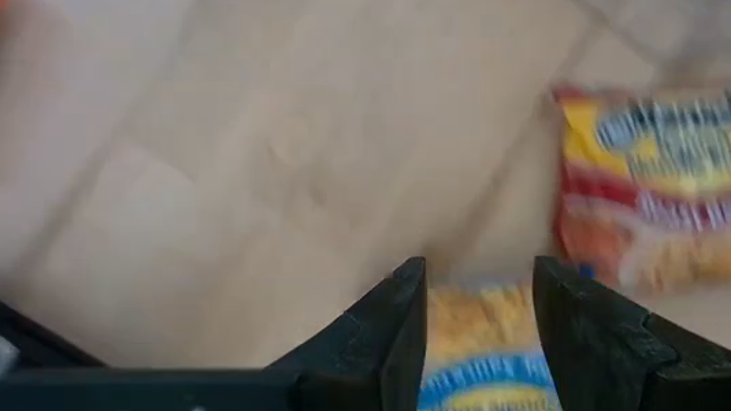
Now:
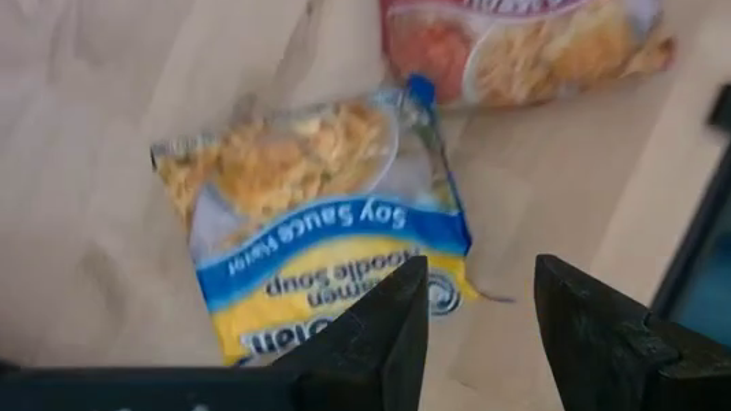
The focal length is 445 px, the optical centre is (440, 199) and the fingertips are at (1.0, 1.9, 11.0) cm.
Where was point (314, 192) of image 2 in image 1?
[487, 345]
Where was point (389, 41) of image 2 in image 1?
[561, 222]
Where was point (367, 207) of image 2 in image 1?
[526, 362]
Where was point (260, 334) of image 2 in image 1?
out of view
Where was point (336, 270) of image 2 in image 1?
[490, 407]
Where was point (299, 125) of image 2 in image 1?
[486, 291]
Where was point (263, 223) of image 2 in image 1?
[443, 364]
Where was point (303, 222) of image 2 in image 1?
[473, 368]
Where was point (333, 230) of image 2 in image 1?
[497, 377]
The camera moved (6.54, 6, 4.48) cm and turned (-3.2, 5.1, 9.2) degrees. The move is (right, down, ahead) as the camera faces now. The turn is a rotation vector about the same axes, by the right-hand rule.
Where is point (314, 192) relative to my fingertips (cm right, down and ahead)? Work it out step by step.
Same point in image 1: (487, 345)
Lens distortion: small
With the camera's turn undone = (487, 345) rotated by (3.2, -5.1, -9.2) degrees = (467, 311)
Disparity in x = 467 − 314 = 153 px
Pixels from centre = 467 − 440 = 27 px
Depth = (focal length × move right − pixels from centre × move ahead) ÷ disparity = (445 × 6.54 − 27 × 4.48) ÷ 153 = (2910.3 − 120.96) ÷ 153 = 2789.34 ÷ 153 = 18.2 cm
Right of the camera = (x − centre x) × depth ÷ focal length = (314 − 440) × 18.2 ÷ 445 = -5.2 cm
Down from the camera = (y − centre y) × depth ÷ focal length = (192 − 199) × 18.2 ÷ 445 = -0.3 cm
Offset = (right, down, depth) − fingertips = (-5.2, -0.3, 18.2) − (1.0, 1.9, 11.0) = (-6.2, -2.2, 7.2) cm
Between the fingers? no
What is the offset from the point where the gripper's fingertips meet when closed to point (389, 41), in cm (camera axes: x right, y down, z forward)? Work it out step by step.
Same point in image 1: (561, 222)
Lens distortion: small
With the camera's turn undone = (561, 222) rotated by (3.2, -5.1, -9.2) degrees = (520, 181)
Disparity in y = 181 − 41 = 140 px
Pixels from centre = 181 − 199 = -18 px
Depth = (focal length × move down − pixels from centre × move ahead) ÷ disparity = (445 × 6 − (-18) × 4.48) ÷ 140 = (2670 − (-80.64)) ÷ 140 = 2750.64 ÷ 140 = 19.6 cm
Right of the camera = (x − centre x) × depth ÷ focal length = (389 − 440) × 19.6 ÷ 445 = -2.2 cm
Down from the camera = (y − centre y) × depth ÷ focal length = (41 − 199) × 19.6 ÷ 445 = -7.0 cm
Offset = (right, down, depth) − fingertips = (-2.2, -7.0, 19.6) − (1.0, 1.9, 11.0) = (-3.2, -8.9, 8.6) cm
Between the fingers? no
